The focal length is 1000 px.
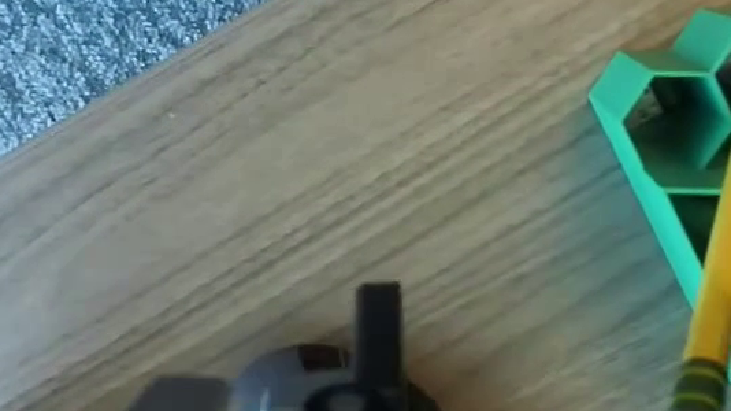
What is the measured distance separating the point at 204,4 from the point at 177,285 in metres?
0.77

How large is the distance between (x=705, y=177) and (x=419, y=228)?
0.09 meters

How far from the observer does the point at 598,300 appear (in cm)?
31.6

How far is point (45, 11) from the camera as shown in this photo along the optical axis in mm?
1057

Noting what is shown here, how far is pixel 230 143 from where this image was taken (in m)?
0.31

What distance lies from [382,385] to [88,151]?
0.20 metres

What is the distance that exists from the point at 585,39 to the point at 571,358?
0.10 metres

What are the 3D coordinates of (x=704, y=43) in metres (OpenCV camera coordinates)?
(0.091, -0.044, 0.268)

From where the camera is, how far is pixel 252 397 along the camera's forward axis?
31.2cm

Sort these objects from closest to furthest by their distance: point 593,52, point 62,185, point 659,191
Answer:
point 659,191 → point 593,52 → point 62,185

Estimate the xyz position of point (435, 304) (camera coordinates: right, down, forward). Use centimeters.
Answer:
(2.3, 3.2, 31.9)

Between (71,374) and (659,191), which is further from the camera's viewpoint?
(71,374)

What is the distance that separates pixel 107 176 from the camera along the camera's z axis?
12.29 inches

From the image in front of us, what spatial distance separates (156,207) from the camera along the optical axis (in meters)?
0.31

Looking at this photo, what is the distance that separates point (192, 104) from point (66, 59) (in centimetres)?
81.6

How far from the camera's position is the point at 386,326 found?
5.87 inches

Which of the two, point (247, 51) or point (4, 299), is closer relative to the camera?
point (247, 51)

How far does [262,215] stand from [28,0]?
2.736ft

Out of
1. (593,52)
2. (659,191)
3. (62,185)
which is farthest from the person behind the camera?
(62,185)

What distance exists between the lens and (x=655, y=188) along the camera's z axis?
0.841ft

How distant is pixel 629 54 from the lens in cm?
28.4

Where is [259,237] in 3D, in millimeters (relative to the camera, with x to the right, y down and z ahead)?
(-33, 10, 315)
